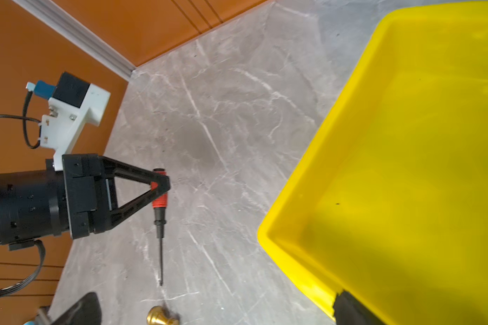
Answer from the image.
(1) To blur out the brass knob for privacy, which half of the image should I blur, left or right?
Solution: left
(2) Would swinging the camera right bring the brass knob closer to the middle of the image?
Solution: no
